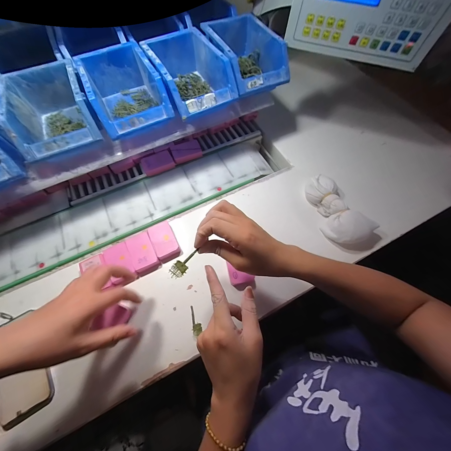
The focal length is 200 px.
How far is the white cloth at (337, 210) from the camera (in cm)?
42.3
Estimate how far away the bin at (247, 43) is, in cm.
43.9
